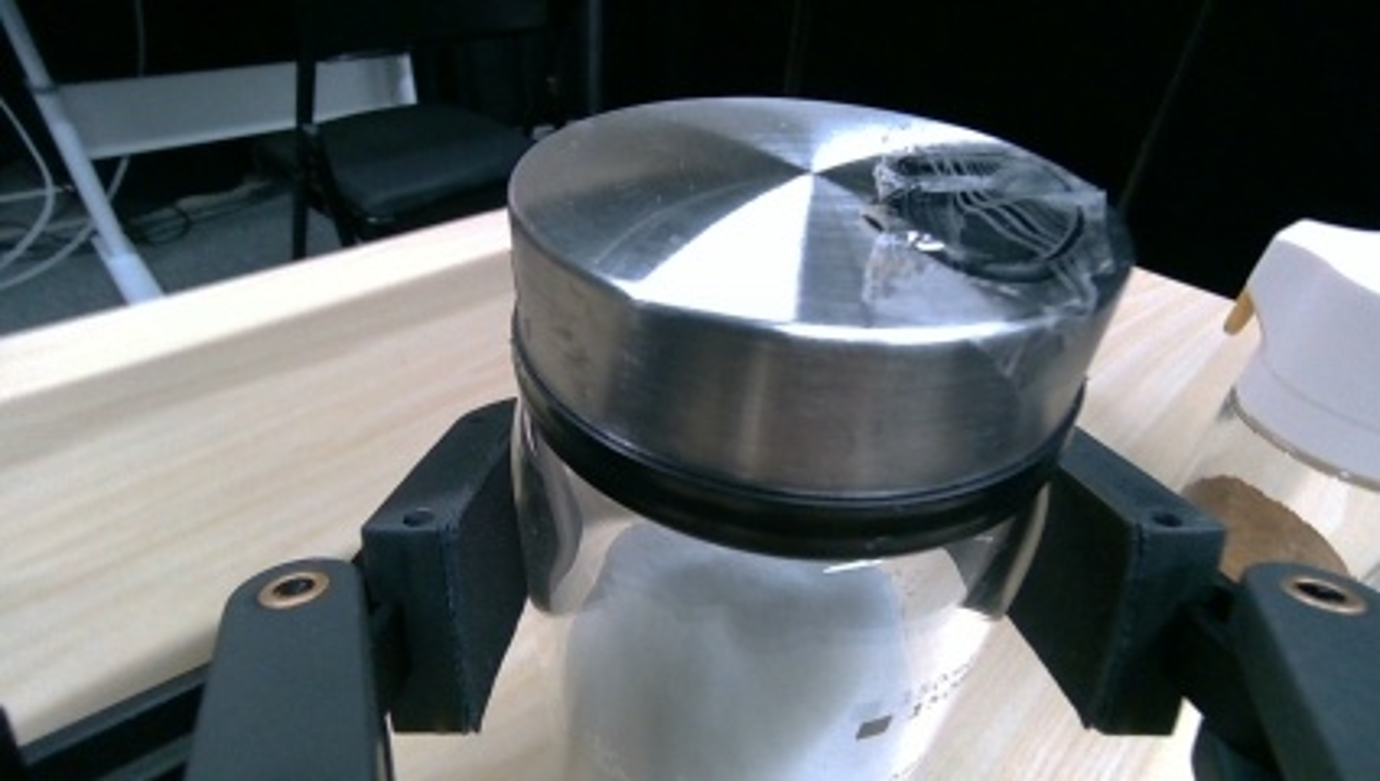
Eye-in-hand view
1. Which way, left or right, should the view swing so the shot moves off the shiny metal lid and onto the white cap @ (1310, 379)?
right
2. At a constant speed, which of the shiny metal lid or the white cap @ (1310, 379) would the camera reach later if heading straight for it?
the white cap
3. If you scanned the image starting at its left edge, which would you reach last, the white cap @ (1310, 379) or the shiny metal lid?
the white cap
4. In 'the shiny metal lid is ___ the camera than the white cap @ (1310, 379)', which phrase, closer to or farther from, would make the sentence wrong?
farther from
